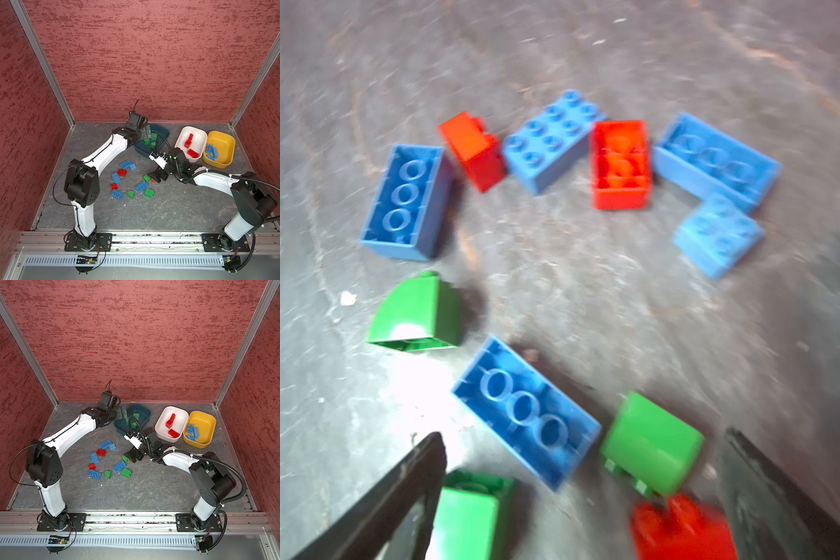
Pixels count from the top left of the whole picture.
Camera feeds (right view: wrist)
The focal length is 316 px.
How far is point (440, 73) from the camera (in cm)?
24.9
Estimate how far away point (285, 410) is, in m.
0.169
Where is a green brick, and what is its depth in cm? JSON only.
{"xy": [650, 444], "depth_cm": 13.3}
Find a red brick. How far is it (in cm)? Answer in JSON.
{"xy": [681, 529], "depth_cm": 12.3}
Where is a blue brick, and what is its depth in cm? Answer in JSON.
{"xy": [527, 412], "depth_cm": 15.0}
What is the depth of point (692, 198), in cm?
20.3
